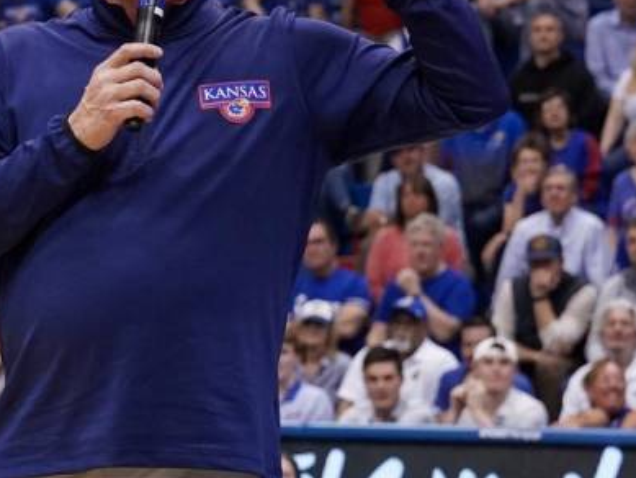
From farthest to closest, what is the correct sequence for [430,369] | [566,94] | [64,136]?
[566,94], [430,369], [64,136]

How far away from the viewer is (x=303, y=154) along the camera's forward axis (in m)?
3.77

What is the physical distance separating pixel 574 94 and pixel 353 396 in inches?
146

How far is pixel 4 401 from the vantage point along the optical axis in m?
3.69

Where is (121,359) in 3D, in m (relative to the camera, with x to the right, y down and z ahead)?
(-0.32, 0.19, 3.55)

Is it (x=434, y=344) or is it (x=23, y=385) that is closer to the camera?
(x=23, y=385)

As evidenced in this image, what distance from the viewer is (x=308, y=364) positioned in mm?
12278

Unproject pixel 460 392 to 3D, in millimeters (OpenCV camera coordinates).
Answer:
(727, 781, 11161)

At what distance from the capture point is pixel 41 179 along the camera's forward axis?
352 cm

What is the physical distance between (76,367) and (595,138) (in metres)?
11.1

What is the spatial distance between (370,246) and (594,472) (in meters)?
5.65

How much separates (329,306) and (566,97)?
2.62 m

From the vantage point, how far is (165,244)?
11.7 feet

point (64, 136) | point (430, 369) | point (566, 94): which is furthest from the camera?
point (566, 94)

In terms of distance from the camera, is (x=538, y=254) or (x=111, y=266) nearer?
(x=111, y=266)

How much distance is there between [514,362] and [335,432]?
2126 mm

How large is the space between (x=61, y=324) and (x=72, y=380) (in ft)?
0.30

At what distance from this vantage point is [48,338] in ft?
11.8

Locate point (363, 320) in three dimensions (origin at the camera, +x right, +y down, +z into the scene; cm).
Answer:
(27, 48, 1297)

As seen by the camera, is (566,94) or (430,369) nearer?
(430,369)

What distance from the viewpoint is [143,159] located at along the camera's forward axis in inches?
143

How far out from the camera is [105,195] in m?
3.63

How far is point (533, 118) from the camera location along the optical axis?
1457 centimetres
